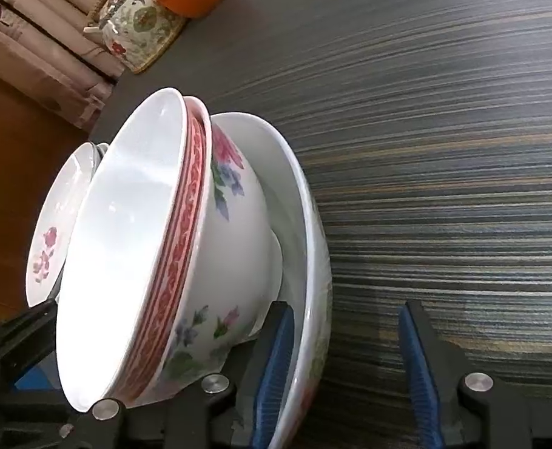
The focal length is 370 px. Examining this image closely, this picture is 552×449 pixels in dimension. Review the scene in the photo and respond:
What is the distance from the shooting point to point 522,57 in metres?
0.124

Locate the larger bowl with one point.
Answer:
(308, 259)

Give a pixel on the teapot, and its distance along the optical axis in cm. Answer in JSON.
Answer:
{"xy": [135, 13], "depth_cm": 40.7}

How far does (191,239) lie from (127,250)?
3.34 inches

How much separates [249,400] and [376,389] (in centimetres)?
6.6

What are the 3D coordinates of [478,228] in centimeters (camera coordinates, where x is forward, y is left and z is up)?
(11.7, -7.1, -0.2)

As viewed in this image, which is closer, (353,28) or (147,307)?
(147,307)

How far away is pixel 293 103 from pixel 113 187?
115mm

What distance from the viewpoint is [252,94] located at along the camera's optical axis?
0.812 feet

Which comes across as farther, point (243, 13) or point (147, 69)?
point (147, 69)

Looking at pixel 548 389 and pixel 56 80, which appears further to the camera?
pixel 56 80

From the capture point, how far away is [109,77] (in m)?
0.837

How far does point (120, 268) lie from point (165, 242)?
0.276 feet

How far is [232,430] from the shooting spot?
0.068m

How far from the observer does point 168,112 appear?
0.459 feet

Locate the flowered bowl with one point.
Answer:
(153, 253)

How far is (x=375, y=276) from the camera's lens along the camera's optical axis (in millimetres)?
138

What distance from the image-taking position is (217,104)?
0.275m

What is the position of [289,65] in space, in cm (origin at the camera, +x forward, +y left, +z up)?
(23.2, -0.6, 10.6)

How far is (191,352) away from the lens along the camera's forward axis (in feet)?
0.300
